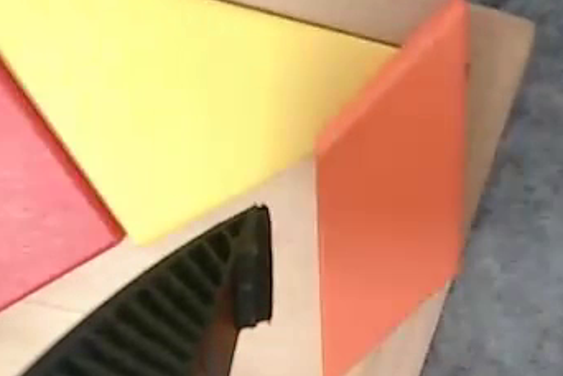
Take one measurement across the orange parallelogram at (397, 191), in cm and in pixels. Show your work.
True size ~ 2.2 cm
Opposite edges: (318, 189), (463, 193)
Apparent size = sqrt((463 - 318)**2 + (193 - 189)**2) = 145 px
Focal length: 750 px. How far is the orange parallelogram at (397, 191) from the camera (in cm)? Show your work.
Distance from the camera = focal length * true size / apparent size = 750 * 2.2 / 145 = 11.4 cm
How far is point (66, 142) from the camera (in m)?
0.137
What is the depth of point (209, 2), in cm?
12.9
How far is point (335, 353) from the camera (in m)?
0.126
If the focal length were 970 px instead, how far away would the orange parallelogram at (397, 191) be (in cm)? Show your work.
Distance from the camera = focal length * true size / apparent size = 970 * 2.2 / 145 = 14.7 cm
